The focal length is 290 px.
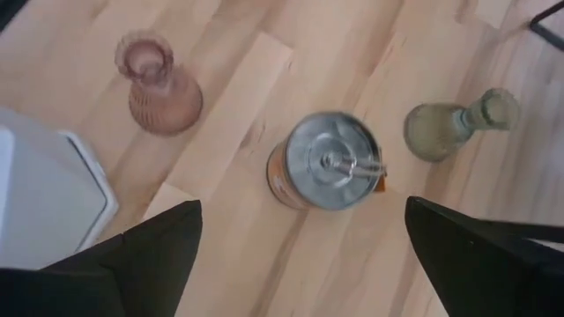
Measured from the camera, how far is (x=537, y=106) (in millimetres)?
378

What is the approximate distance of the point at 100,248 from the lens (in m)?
0.064

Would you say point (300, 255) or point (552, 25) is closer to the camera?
point (300, 255)

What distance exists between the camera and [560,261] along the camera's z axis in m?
0.062

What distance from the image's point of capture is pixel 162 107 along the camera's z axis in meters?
0.247

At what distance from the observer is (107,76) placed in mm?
278

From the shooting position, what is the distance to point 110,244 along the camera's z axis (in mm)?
67

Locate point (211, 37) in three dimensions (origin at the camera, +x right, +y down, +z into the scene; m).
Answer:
(-0.073, -0.131, 0.303)

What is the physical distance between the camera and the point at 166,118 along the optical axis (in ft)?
0.850

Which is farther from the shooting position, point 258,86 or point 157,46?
point 258,86

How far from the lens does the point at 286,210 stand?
295 mm

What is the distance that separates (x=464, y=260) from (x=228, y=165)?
0.236m

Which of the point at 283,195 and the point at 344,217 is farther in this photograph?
the point at 344,217

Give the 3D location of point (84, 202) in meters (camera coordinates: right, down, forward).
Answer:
(-0.141, 0.030, 0.206)

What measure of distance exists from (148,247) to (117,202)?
0.757 ft

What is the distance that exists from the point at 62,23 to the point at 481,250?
369mm

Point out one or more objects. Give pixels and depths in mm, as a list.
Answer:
- silvery holder (328, 169): 214 mm

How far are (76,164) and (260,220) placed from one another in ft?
0.537
